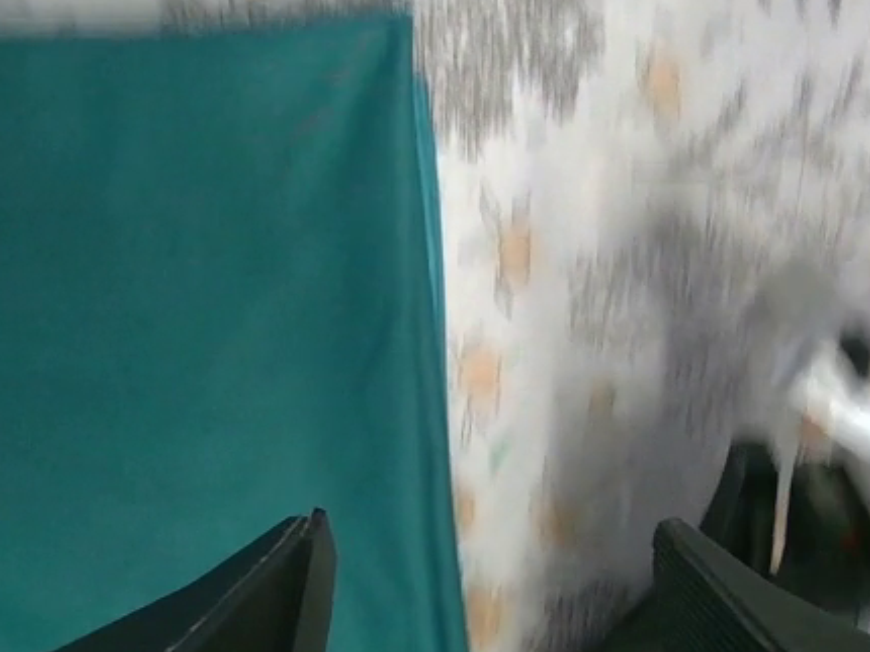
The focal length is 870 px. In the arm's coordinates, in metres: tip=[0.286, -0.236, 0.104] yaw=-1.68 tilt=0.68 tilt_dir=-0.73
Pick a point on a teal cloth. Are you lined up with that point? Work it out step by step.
Teal cloth: at (39, 266)
Where the gripper would land if it went straight down: (342, 380)
Gap right in the image ~ -0.067 m
Gap up in the image ~ 0.034 m
Image right, in the arm's axes = (cos(yaw), sin(yaw)) = (cos(-1.68), sin(-1.68)) = (-0.109, -0.994)
Image up, in the arm's axes = (-sin(yaw), cos(yaw)) = (0.994, -0.109)
Move = gap right * image right + gap up * image up = -0.067 * (-0.109, -0.994) + 0.034 * (0.994, -0.109) = (0.041, 0.063) m
Goal = tip + move = (0.286, -0.236) + (0.041, 0.063) = (0.327, -0.173) m
Distance to move = sqrt(0.041**2 + 0.063**2) = 0.075 m
Lined up (within 0.02 m)? 0.075 >= 0.02, so no
